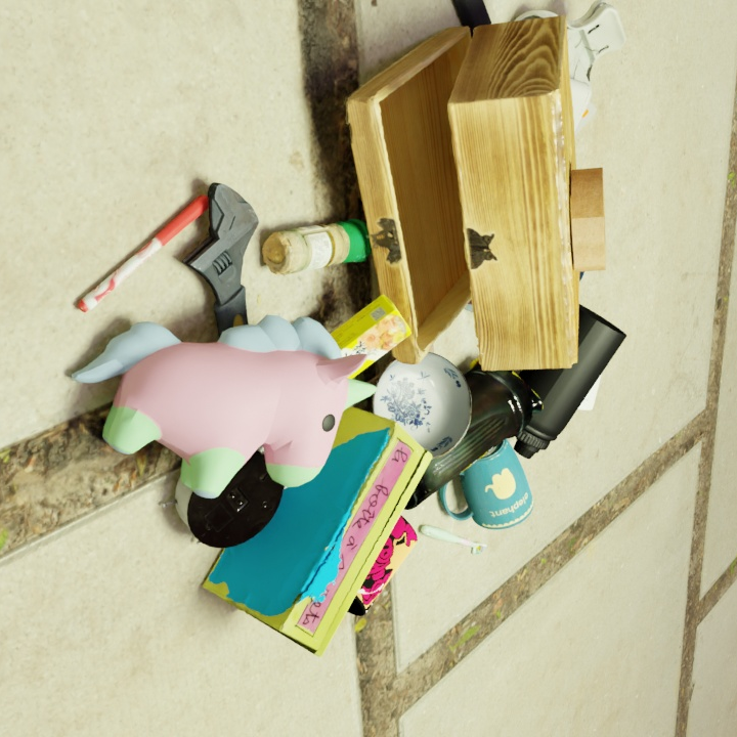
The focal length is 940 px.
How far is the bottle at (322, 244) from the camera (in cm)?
87.0
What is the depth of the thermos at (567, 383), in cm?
118.8
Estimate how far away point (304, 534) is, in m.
0.86
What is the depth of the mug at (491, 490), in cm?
116.7
